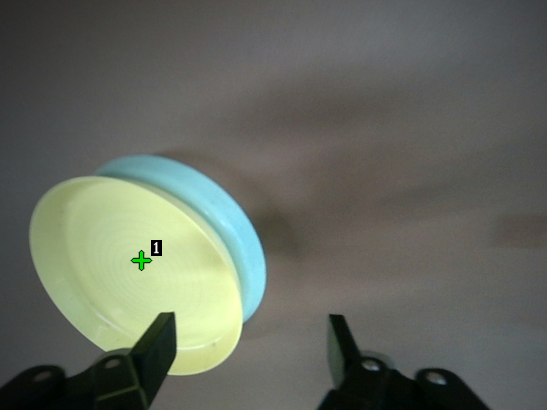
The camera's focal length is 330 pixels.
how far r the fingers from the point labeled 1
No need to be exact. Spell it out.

one hundred thirty-two millimetres

